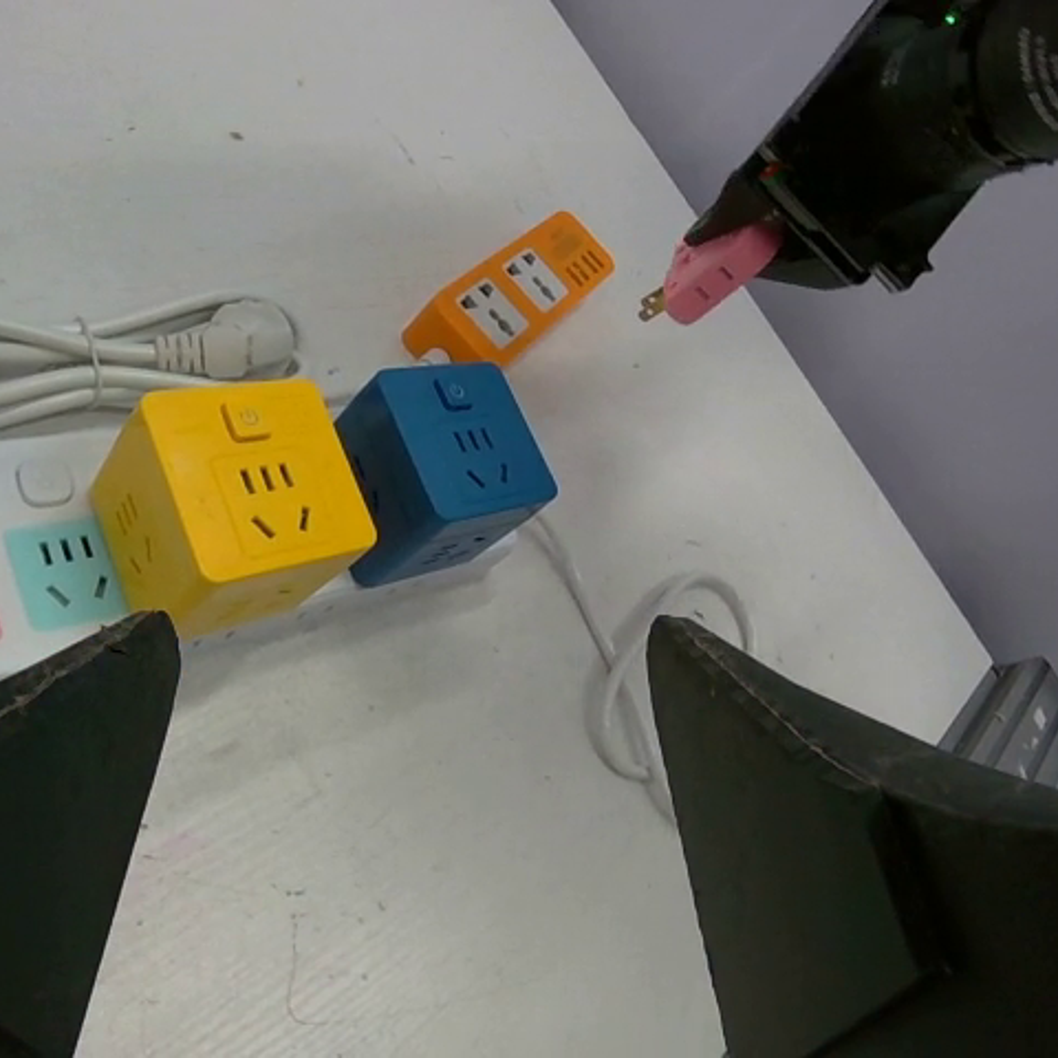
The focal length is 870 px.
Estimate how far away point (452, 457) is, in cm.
29.4
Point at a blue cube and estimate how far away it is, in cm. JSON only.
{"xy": [439, 441], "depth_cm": 29.4}
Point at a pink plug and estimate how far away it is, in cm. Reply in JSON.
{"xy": [713, 270], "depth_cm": 36.1}
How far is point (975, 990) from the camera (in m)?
0.06
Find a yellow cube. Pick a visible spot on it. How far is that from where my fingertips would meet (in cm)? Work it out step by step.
Where the fingertips would meet: pixel (408, 634), depth ≈ 14.9 cm
Yellow cube: pixel (228, 501), depth ≈ 24.0 cm
Ahead = object depth - fingertip depth = 24.0 - 14.9 = 9.1 cm
Right of the fingertips ≈ -5.3 cm
Down from the fingertips ≈ -2.7 cm
Distance = sqrt(ahead^2 + right^2 + down^2) = sqrt(9.1^2 + (-5.3)^2 + (-2.7)^2) = 10.9 cm
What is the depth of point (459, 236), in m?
0.50
